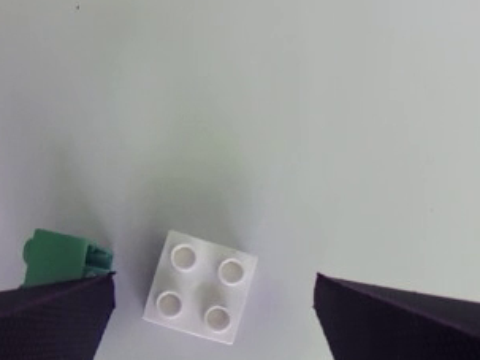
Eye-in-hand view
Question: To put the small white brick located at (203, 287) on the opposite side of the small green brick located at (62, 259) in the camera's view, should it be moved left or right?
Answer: left

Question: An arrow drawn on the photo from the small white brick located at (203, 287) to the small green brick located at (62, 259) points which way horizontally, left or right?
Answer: left

